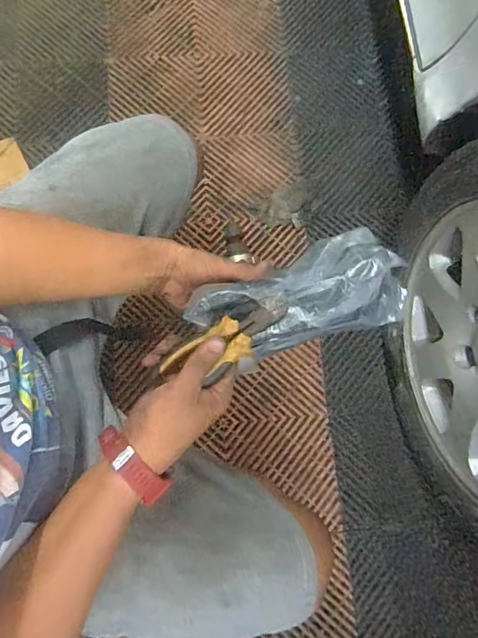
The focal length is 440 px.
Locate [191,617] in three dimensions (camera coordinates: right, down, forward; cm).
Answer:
(-5.0, 29.6, 46.8)

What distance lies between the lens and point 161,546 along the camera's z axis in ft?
1.529

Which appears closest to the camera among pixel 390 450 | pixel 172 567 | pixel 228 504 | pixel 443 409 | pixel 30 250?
pixel 30 250

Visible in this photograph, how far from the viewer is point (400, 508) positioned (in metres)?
0.839

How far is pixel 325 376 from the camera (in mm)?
883

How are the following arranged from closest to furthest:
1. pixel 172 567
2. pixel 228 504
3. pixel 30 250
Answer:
pixel 30 250 → pixel 172 567 → pixel 228 504

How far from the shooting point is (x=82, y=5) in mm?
965

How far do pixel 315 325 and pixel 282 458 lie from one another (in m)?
0.460

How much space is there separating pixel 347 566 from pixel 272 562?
1.333 ft

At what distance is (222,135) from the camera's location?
940 mm

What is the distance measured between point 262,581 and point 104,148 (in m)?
0.517

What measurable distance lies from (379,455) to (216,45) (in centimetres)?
93.9

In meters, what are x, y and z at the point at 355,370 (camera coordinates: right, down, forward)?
(0.222, 0.092, 0.888)

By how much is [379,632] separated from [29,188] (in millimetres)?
882

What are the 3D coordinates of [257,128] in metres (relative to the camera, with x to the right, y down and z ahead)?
(0.038, -0.429, 0.950)

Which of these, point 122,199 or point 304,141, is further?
point 304,141

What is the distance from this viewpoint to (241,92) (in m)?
0.959

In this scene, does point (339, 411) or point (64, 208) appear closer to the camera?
point (64, 208)

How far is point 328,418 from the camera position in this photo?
0.872 meters

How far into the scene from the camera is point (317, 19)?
985 mm

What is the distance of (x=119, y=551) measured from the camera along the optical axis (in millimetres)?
461

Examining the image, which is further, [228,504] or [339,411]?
[339,411]

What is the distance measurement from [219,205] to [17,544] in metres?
0.698
